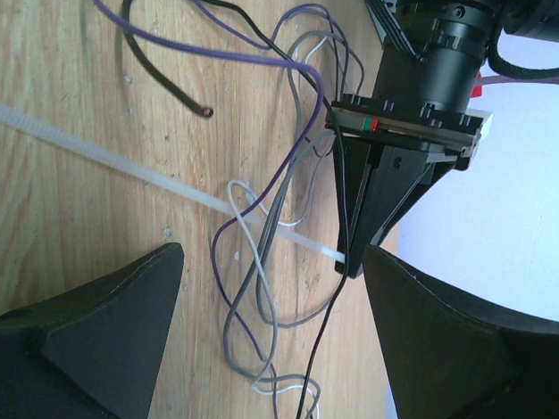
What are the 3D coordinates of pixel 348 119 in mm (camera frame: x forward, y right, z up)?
(199, 39, 51)

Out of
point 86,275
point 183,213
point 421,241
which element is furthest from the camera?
point 421,241

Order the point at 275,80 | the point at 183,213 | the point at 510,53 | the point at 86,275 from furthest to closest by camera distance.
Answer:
the point at 510,53 > the point at 275,80 > the point at 183,213 > the point at 86,275

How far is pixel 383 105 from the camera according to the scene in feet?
0.644

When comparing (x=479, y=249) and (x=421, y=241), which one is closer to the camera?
(x=479, y=249)

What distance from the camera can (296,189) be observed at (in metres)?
0.259

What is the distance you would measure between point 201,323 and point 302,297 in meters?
0.124

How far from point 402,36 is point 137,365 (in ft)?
0.642

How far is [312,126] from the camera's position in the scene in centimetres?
26.3

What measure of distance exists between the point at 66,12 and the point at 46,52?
0.015m

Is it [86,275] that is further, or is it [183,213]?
[183,213]

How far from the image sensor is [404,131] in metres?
0.188

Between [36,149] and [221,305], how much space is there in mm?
119

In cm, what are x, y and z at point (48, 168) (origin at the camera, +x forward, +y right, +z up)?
(10.7, -7.1, 1.3)

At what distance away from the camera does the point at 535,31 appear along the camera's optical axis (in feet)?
0.649

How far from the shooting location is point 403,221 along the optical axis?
63.9 centimetres

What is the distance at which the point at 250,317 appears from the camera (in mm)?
221

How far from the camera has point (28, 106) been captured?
10.1 cm

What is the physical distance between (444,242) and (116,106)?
1.971 feet

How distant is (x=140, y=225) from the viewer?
13.9 centimetres

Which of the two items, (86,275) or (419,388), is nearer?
(419,388)

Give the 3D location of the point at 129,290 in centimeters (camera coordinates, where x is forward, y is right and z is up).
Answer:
(9.7, -4.2, -2.2)
